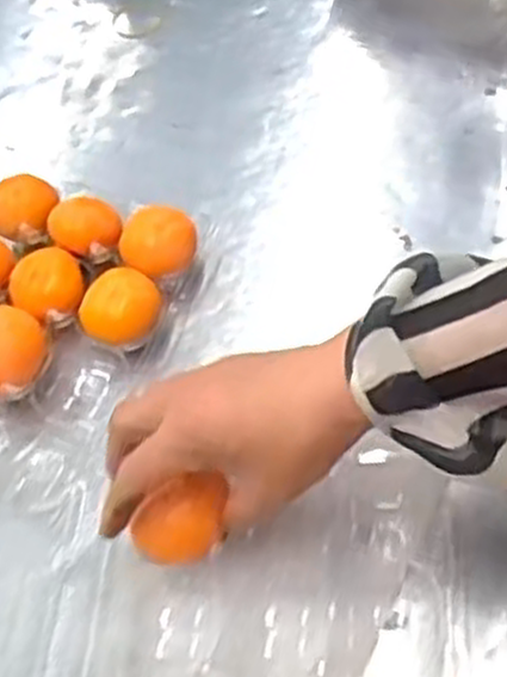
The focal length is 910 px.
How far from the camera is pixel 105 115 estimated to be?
72.1cm

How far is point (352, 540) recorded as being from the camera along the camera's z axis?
0.50m

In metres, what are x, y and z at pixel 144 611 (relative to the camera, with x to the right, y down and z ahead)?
(-0.055, 0.138, 0.514)

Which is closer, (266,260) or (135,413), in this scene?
(135,413)

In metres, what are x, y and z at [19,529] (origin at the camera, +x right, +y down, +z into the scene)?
(-0.128, 0.102, 0.543)

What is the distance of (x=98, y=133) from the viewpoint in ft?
2.34

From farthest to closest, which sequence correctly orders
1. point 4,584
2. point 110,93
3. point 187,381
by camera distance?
point 110,93 → point 4,584 → point 187,381

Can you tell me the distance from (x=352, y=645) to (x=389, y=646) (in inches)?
0.73

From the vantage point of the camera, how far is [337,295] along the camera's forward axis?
2.016 feet

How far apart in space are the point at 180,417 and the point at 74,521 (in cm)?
11.4

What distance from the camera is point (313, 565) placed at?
1.647ft

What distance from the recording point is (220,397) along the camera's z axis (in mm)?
454

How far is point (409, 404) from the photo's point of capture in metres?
0.41

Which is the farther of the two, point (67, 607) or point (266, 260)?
point (266, 260)

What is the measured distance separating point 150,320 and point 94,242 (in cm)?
7.1

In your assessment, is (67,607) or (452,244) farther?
(452,244)

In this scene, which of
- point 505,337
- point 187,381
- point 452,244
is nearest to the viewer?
point 505,337

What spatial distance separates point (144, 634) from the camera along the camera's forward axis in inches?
20.05

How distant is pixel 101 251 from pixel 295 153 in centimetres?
16.6

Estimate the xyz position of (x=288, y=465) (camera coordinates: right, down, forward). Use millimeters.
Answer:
(16, 55, 429)

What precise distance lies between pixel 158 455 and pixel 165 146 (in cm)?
32.1

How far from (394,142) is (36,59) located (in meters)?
0.33

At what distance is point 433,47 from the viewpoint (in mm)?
741
